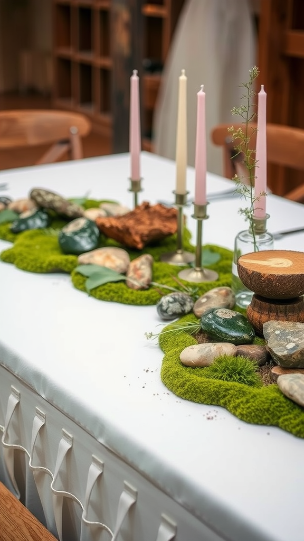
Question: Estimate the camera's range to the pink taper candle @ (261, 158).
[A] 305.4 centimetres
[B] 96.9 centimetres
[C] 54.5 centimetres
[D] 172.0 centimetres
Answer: D

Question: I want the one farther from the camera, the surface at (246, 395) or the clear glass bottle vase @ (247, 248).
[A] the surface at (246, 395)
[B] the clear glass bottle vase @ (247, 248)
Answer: B

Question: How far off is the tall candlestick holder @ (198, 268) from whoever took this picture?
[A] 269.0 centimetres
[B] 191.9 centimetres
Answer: B

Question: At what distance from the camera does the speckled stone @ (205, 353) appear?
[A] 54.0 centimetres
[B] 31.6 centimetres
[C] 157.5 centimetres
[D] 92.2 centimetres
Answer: C

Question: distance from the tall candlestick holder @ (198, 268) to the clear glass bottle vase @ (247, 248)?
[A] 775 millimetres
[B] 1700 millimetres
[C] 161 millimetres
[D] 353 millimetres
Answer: C

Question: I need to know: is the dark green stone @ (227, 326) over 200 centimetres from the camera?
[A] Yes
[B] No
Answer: B

